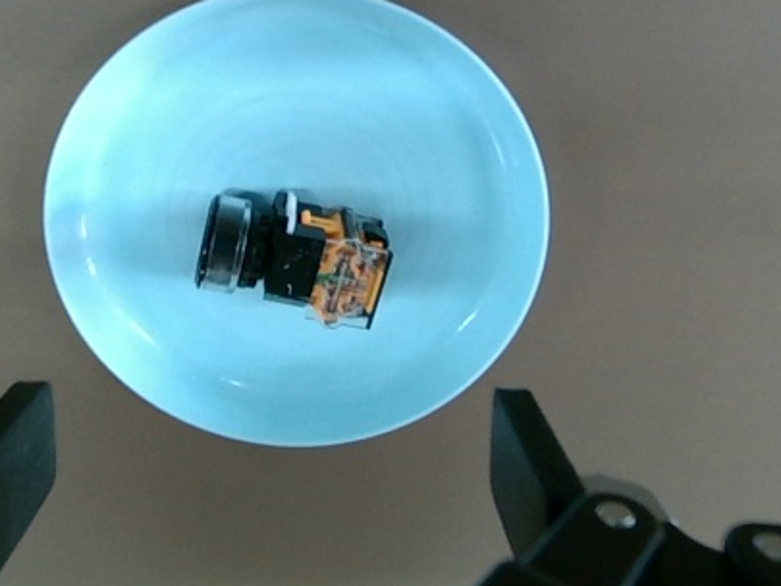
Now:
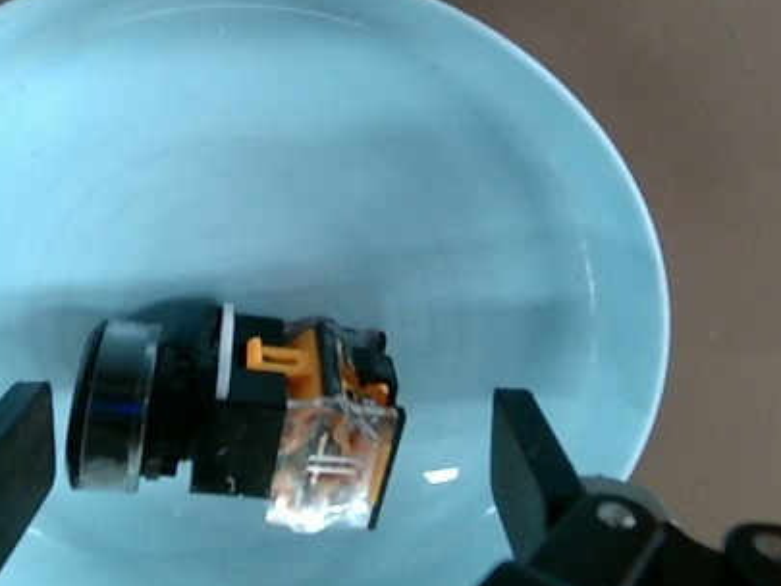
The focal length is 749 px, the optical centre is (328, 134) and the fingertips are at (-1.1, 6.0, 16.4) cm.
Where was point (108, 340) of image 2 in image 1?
[222, 206]
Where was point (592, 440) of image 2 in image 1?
[502, 295]
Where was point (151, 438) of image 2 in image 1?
[246, 258]
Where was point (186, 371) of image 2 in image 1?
[267, 223]
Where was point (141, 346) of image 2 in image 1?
[241, 210]
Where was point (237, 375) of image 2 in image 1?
[298, 225]
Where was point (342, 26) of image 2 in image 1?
[369, 30]
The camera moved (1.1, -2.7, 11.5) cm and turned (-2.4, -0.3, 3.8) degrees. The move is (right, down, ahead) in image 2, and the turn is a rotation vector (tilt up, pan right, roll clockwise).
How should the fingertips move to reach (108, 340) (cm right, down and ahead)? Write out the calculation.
Match in image 1: (222, 206)
Lens distortion: small
Corrected for the turn = (222, 206) rotated by (2.4, 0.3, -3.8) degrees = (230, 181)
Shift in y = 181 - 340 = -159 px
Pixels from centre = 181 - 134 = 47 px
Depth = (focal length * move down - pixels from centre * move ahead) / shift = (749 * (-2.7) - 47 * 11.5) / (-159) = (-2022.3 - 540.5) / (-159) = -2562.8 / (-159) = 16.1 cm
Right of the camera = (x - centre x) * depth / focal length = (108 - 328) * 16.1 / 749 = -4.7 cm
Down from the camera = (y - centre y) * depth / focal length = (340 - 134) * 16.1 / 749 = 4.4 cm
Offset = (right, down, depth) - fingertips = (-4.7, 4.4, 16.1) - (-1.1, 6.0, 16.4) = (-3.6, -1.6, -0.3) cm
Is that point where the fingertips would close? maybe
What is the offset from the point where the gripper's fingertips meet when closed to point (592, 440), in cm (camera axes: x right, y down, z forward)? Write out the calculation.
Match in image 1: (502, 295)
Lens distortion: small
Corrected for the turn = (502, 295) rotated by (2.4, 0.3, -3.8) degrees = (514, 251)
Shift in y = 251 - 440 = -189 px
Pixels from centre = 251 - 134 = 117 px
Depth = (focal length * move down - pixels from centre * move ahead) / shift = (749 * (-2.7) - 117 * 11.5) / (-189) = (-2022.3 - 1345.5) / (-189) = -3367.8 / (-189) = 17.8 cm
Right of the camera = (x - centre x) * depth / focal length = (592 - 328) * 17.8 / 749 = 6.3 cm
Down from the camera = (y - centre y) * depth / focal length = (440 - 134) * 17.8 / 749 = 7.3 cm
Offset = (right, down, depth) - fingertips = (6.3, 7.3, 17.8) - (-1.1, 6.0, 16.4) = (7.4, 1.3, 1.4) cm
Is that point where the fingertips would close? no
